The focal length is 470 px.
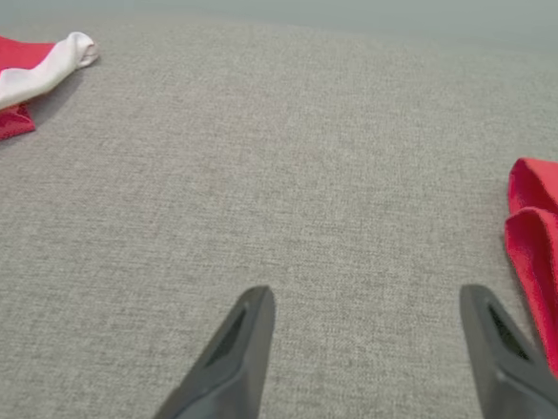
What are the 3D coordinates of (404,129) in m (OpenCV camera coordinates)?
(0.067, -0.043, 0.248)

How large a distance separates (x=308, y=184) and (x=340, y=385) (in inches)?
3.87

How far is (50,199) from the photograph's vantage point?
21.6 cm

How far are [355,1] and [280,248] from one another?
55.8 centimetres

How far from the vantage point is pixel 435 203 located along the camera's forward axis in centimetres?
19.9

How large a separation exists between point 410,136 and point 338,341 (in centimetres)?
13.2

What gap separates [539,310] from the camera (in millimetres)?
147

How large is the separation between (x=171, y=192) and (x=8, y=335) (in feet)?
0.263

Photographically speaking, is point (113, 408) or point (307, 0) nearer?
point (113, 408)

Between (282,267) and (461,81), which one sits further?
(461,81)

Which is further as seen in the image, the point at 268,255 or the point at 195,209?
the point at 195,209

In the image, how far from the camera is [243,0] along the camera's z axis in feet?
2.224

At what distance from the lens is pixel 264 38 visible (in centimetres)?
36.1

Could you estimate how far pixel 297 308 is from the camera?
0.532 feet

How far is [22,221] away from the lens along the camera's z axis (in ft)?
0.675

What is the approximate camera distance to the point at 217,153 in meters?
0.235

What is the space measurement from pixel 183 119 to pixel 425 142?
12.5 cm

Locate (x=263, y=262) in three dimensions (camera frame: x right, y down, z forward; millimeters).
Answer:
(-5, 20, 179)

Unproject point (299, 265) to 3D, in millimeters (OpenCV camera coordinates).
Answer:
(8, 21, 177)

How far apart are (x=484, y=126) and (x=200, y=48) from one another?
199 millimetres

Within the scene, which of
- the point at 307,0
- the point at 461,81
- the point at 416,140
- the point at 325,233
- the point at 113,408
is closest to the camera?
the point at 113,408

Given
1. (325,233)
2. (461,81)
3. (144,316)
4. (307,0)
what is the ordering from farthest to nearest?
(307,0), (461,81), (325,233), (144,316)

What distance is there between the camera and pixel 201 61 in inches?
12.77
